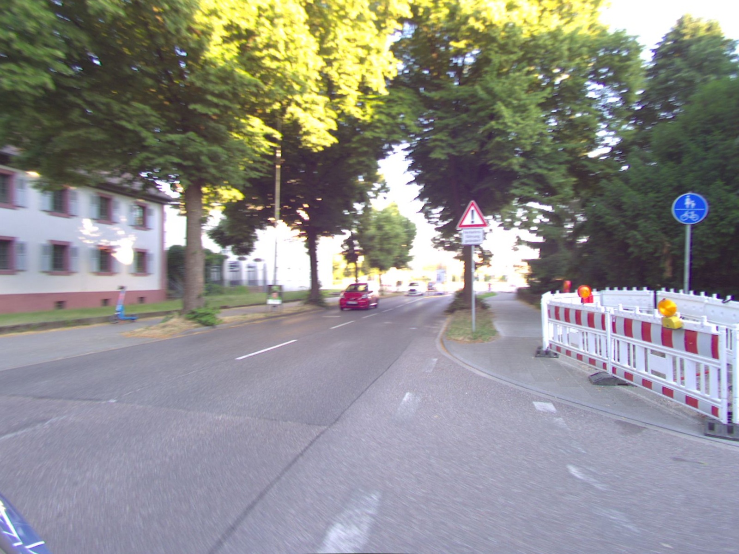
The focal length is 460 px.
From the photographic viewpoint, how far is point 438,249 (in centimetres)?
3445

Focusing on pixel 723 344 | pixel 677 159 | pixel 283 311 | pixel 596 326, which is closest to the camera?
pixel 723 344

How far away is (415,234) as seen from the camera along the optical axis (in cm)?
5521

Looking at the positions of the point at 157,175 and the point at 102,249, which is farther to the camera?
the point at 102,249

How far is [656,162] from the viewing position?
14.6m

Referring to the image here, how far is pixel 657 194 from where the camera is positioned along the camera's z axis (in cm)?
1255

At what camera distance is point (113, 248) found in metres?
27.7

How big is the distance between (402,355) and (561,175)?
10.5 metres

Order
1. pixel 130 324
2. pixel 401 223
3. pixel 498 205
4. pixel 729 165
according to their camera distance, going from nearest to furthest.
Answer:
pixel 729 165, pixel 130 324, pixel 498 205, pixel 401 223

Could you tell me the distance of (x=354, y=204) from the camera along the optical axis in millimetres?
29360

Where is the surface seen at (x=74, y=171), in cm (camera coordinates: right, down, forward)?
(-1118, -387, 1729)

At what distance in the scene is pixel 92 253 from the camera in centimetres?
2589

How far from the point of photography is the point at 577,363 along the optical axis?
311 inches

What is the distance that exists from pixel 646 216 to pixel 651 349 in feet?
23.9

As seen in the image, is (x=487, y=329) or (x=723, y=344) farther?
(x=487, y=329)

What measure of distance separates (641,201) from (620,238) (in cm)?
110

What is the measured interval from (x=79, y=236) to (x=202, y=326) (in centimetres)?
1626

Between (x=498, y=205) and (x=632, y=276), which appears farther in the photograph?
(x=498, y=205)

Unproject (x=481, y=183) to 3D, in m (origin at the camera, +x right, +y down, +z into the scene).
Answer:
(4.64, -3.74, 19.08)

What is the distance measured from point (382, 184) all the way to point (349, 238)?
15.9ft

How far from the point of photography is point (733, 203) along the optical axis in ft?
33.9

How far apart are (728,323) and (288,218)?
20209mm

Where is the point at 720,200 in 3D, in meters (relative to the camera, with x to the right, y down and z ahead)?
(7.87, -1.67, 10.45)
